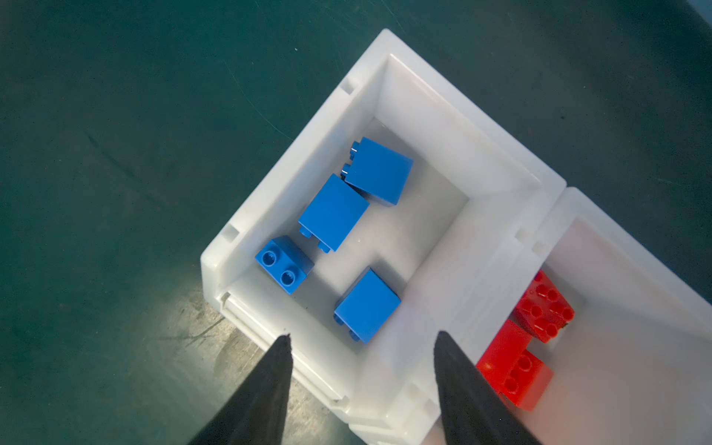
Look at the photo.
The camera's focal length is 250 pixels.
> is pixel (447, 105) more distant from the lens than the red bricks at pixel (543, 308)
no
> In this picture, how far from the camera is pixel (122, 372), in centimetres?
~18.5cm
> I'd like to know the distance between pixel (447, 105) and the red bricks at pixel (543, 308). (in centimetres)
~15.4cm
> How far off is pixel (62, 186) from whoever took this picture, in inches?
~7.4in
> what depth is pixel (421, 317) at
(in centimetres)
~14.8cm
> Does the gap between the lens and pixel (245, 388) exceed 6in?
no
